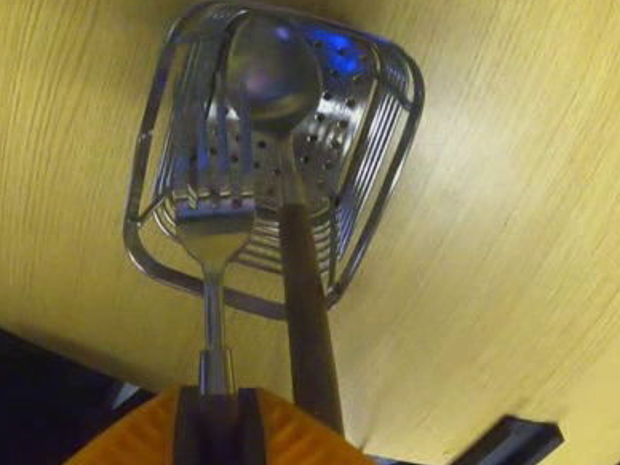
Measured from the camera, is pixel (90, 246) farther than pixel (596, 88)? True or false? true
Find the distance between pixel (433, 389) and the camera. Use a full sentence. The distance from the camera to pixel (433, 389) is 309 mm.
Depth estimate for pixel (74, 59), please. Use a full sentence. From the viewpoint of this photo, pixel (74, 59) is 232 mm away.
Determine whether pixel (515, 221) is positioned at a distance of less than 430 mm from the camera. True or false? true
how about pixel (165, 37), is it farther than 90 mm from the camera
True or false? true
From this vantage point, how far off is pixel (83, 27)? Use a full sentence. Measured from the camera, pixel (83, 27) is 225 mm away.
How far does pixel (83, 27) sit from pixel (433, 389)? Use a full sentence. In the real scene, pixel (433, 389) and pixel (83, 27) are separated by 309 mm, point to point.
